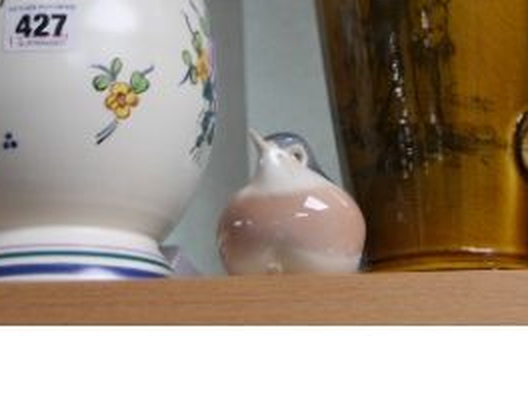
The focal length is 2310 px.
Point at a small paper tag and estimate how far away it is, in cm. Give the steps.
Location: (39, 27)
Opposite edges: (5, 33), (73, 23)
Apparent size = √((73 − 5)² + (33 − 23)²) = 69 px
Physical size ≈ 3.3 cm
Distance = focal length × physical size / apparent size = 2310 × 3.3 / 69 = 110.5 cm
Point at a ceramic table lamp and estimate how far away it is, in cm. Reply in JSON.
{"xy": [57, 41], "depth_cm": 111.7}
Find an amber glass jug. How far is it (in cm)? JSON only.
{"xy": [459, 9], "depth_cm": 118.2}
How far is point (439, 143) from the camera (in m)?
1.18
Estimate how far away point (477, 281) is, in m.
1.05
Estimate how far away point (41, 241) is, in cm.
111.6
